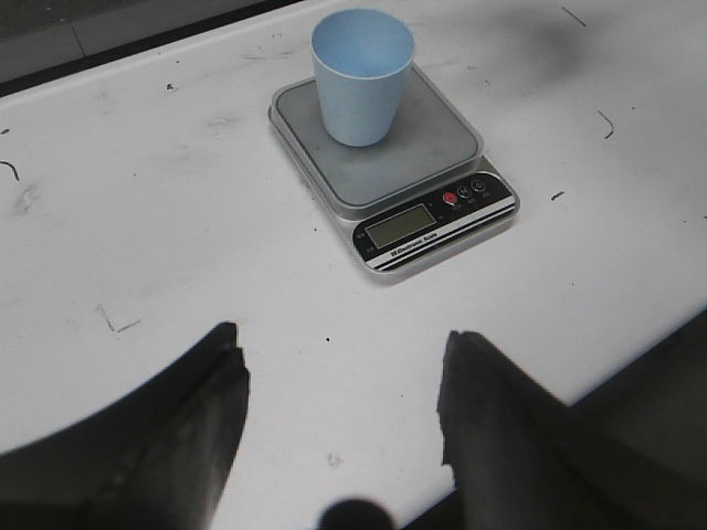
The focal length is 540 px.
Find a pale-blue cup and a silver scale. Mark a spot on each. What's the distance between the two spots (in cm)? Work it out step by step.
Pale-blue cup: at (361, 46), depth ≈ 42.9 cm
Silver scale: at (415, 198), depth ≈ 43.9 cm
Difference in the image plane ≈ 12.6 cm
Depth difference = 43.9 - 42.9 = 1.0 cm
Total distance = √(difference in the image plane² + depth difference²) = √(12.6² + 1.0²) = 12.6 cm
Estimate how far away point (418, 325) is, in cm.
40.3
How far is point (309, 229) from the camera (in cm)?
44.6
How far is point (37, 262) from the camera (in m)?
0.417
